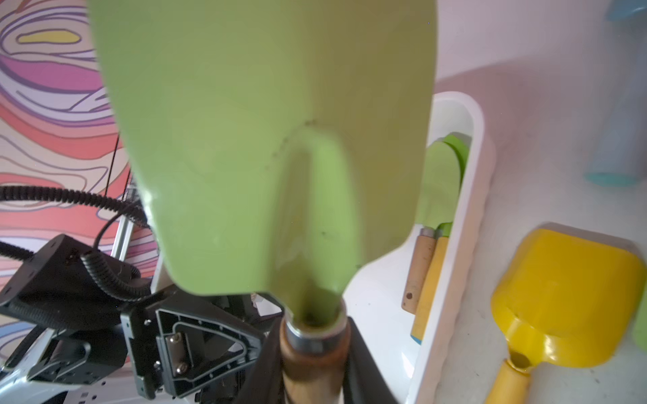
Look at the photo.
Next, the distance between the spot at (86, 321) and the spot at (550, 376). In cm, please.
Roughly 37.9 centimeters.
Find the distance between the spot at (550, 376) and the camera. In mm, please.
Roughly 173 millimeters.
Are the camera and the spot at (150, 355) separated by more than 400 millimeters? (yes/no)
No.
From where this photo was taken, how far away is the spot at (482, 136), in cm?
Roughly 18.9 centimeters.
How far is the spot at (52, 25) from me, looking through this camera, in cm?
Roughly 45.8 centimeters.
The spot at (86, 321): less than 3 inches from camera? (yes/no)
No.
